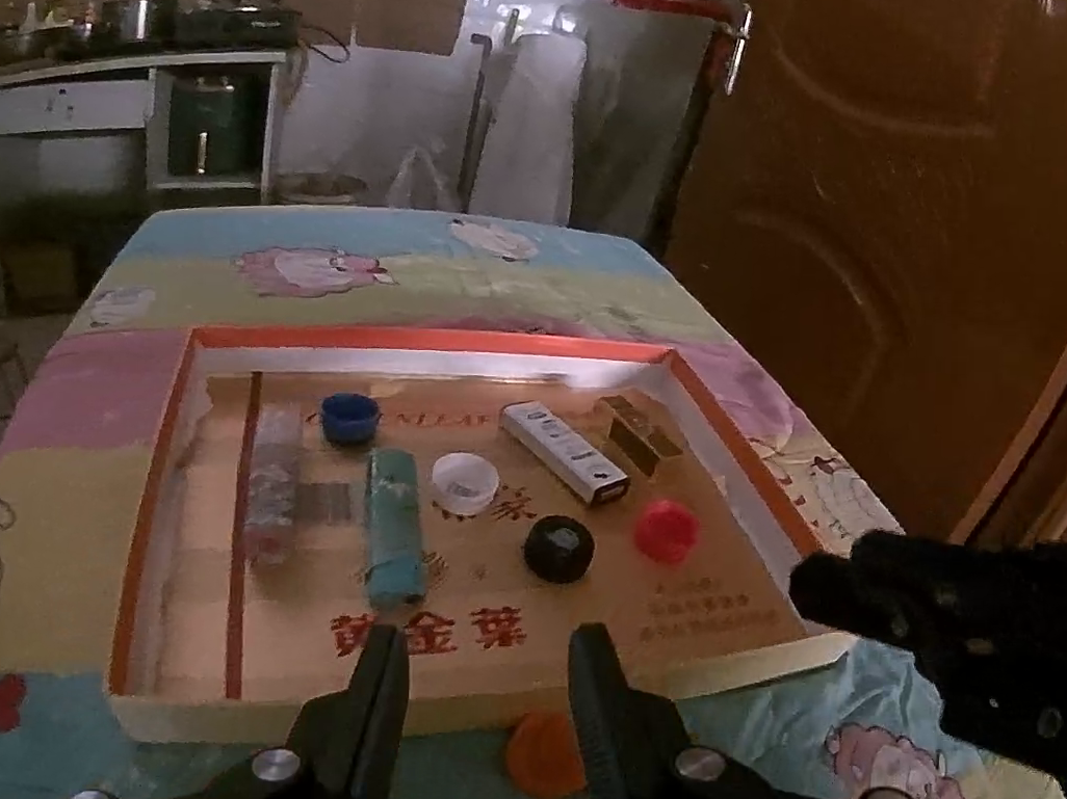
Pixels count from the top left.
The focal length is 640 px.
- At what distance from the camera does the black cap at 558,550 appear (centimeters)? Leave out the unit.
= 26.9
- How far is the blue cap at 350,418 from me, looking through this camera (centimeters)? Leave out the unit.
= 31.8
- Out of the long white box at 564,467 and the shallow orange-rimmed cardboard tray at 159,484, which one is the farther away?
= long white box
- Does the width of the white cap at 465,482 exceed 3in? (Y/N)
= N
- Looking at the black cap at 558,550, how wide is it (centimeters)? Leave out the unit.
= 3.1
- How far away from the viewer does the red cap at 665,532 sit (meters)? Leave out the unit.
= 0.293
